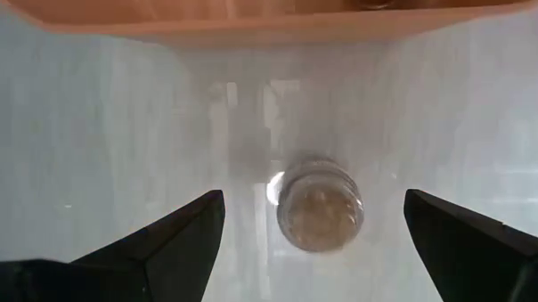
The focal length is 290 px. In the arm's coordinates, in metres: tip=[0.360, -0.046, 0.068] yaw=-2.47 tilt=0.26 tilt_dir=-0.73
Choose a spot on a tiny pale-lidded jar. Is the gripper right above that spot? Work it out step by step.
Tiny pale-lidded jar: pixel (318, 205)
Spot straight below the gripper: (313, 171)
Error right in the picture ≈ 0.001 m
Error up in the picture ≈ -0.013 m
Picture right, in the arm's axes = (cos(yaw), sin(yaw)) = (cos(-2.47), sin(-2.47)) = (-0.783, -0.622)
Picture up, in the arm's axes = (-sin(yaw), cos(yaw)) = (0.622, -0.783)
Move = error right * picture right + error up * picture up = 0.001 * (-0.783, -0.622) + (-0.013) * (0.622, -0.783) = (-0.009, 0.010) m
Goal = tip + move = (0.360, -0.046) + (-0.009, 0.010) = (0.351, -0.036) m
Distance to move = sqrt((-0.009)^2 + 0.010^2) = 0.013 m
Lined up (within 0.02 m)? 0.013 < 0.02, so yes
